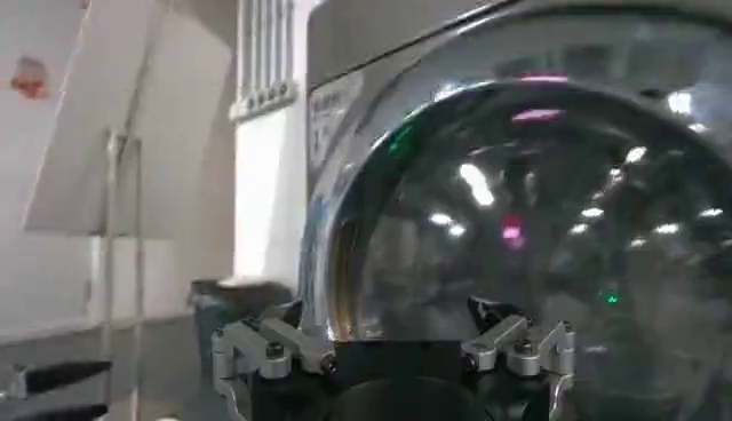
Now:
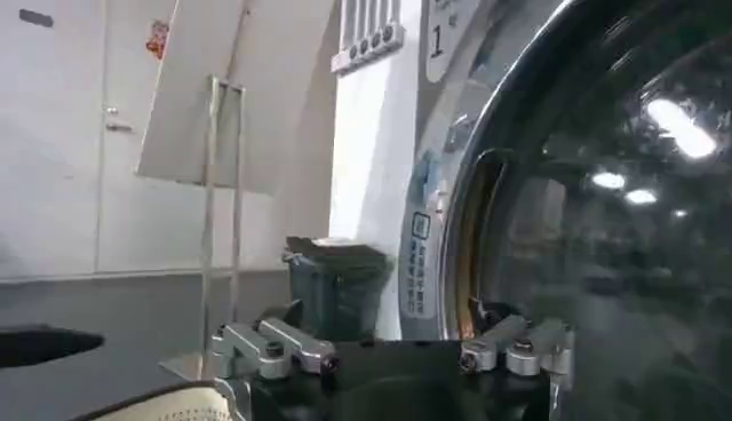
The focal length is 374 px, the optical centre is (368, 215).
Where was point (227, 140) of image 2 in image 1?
[126, 190]
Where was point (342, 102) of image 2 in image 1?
[242, 148]
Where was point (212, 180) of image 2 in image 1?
[112, 230]
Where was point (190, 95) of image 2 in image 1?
[86, 148]
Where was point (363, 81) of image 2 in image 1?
[261, 130]
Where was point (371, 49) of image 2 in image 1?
[267, 102]
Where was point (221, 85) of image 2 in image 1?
[119, 139]
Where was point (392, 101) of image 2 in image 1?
[290, 148]
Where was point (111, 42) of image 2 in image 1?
out of view
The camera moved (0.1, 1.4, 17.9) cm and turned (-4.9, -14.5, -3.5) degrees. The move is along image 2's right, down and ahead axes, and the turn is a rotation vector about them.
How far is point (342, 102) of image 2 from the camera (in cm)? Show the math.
Match in image 1: (242, 148)
Lens distortion: small
Without the rotation = (242, 148) rotated by (4.9, 14.5, 3.5) degrees = (345, 114)
Parallax in y = 114 - 102 = 12 px
Pixels from centre = 114 - 215 = -101 px
Depth = (focal length · move down - pixels from centre · move ahead) / parallax = (374 · 1.4 - (-101) · 17.9) / 12 = (523.6 - (-1807.9)) / 12 = 2331.5 / 12 = 194.3 cm
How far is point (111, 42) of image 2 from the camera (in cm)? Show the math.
Match in image 1: out of view, so can't triangulate
Depth by eye ≈ 265.0 cm
